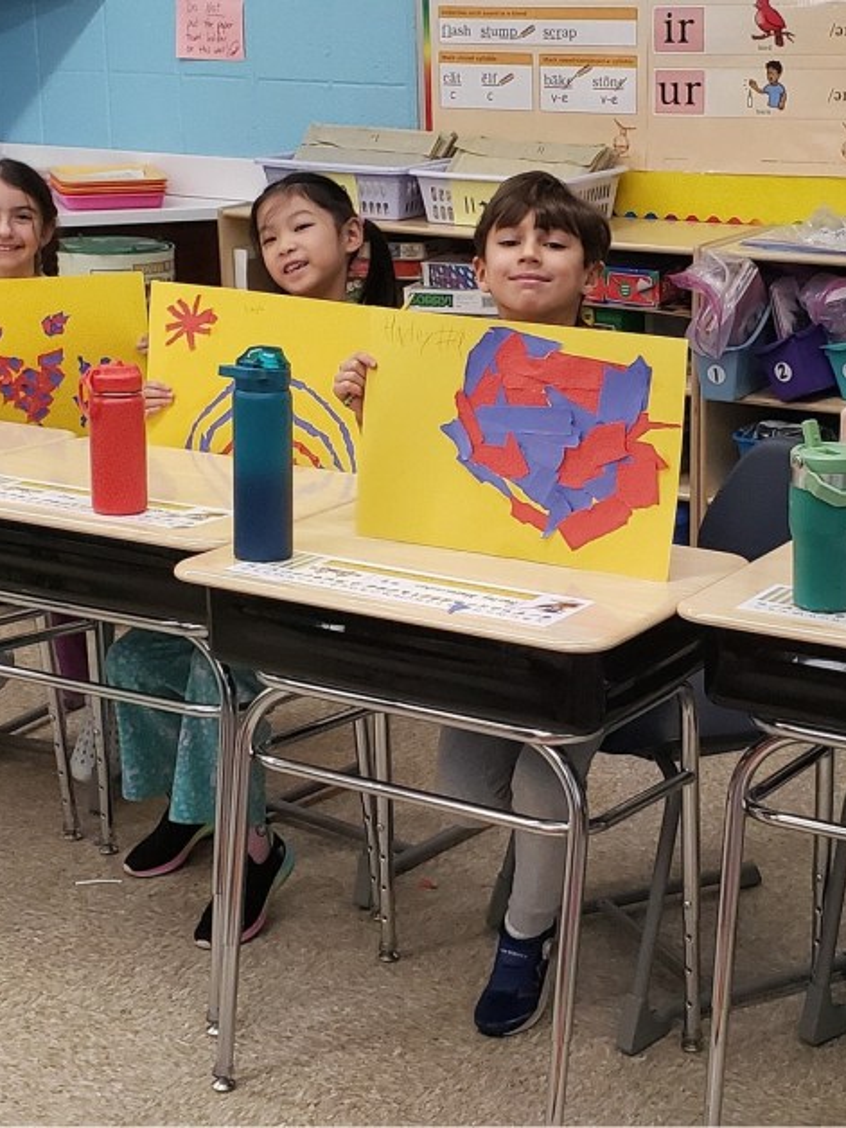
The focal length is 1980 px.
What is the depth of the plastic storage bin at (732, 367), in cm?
390.2
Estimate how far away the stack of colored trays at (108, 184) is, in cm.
488.3
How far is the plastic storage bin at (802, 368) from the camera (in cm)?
389.1
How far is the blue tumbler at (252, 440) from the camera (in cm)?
231.6
